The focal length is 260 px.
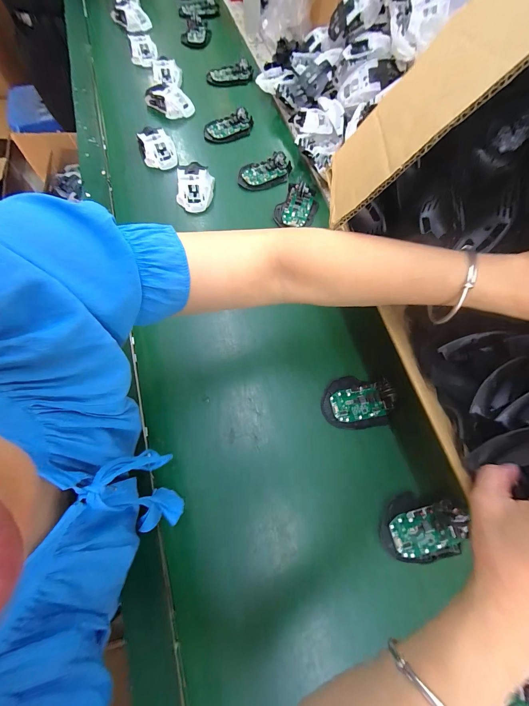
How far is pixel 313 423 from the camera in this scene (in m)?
0.381

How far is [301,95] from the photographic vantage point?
56.7 cm

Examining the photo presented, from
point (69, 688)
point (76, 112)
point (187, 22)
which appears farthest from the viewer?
point (187, 22)

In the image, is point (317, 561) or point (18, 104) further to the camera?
point (18, 104)

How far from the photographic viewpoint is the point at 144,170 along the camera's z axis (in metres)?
0.556

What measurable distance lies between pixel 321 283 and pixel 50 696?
1.044 feet

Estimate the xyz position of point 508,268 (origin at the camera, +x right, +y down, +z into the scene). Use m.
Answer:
(0.194, -0.068, 0.211)

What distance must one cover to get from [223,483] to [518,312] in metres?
0.368

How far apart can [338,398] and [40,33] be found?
4.565ft

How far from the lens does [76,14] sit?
775 millimetres

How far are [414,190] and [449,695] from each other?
0.422m

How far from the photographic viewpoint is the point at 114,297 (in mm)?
192

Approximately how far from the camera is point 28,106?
1.010 meters

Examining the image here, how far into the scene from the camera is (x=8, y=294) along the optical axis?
0.140m

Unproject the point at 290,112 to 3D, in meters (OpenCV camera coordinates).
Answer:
(0.062, -0.567, 0.625)

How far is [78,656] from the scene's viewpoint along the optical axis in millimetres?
166

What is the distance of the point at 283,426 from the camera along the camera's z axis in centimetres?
37.7

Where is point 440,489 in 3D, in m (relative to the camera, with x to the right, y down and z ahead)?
(0.250, 0.193, 0.376)

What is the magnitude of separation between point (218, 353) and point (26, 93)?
4.619ft

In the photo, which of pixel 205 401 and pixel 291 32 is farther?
pixel 291 32

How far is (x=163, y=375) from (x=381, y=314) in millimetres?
314

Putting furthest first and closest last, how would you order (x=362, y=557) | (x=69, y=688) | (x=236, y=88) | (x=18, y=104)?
(x=18, y=104) > (x=236, y=88) > (x=362, y=557) > (x=69, y=688)
